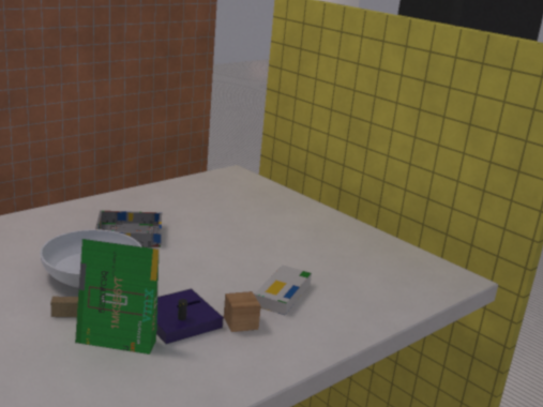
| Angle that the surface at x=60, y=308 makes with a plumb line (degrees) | 0 |
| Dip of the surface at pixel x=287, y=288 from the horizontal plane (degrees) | 0 |
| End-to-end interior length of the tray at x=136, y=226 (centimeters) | 9 |
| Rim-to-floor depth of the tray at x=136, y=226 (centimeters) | 2 |
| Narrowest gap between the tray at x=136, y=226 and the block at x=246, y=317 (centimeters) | 21 |
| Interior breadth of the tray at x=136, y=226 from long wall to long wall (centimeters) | 7 |
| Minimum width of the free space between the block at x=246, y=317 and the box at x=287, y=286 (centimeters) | 2 |
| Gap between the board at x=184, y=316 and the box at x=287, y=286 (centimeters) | 6 |
